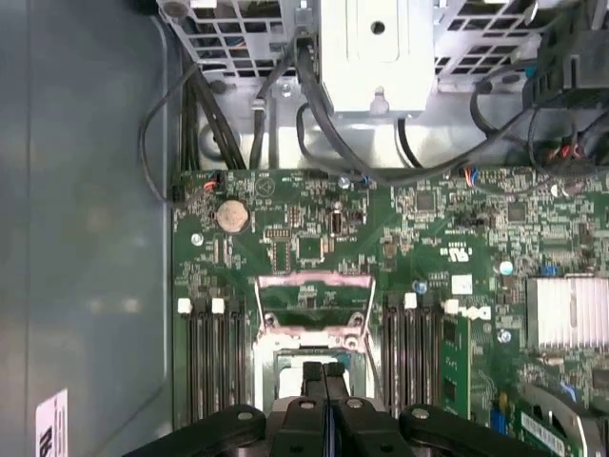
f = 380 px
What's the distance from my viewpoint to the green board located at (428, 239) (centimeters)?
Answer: About 24.0 centimeters.
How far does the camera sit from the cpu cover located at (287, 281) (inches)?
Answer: About 9.4 inches.
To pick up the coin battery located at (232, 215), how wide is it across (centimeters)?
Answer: About 2.1 centimeters.
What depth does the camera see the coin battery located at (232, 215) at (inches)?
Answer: About 9.3 inches.
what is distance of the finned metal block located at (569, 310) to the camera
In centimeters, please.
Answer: About 22.7 centimeters.
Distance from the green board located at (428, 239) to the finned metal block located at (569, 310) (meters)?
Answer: About 0.094 meters.
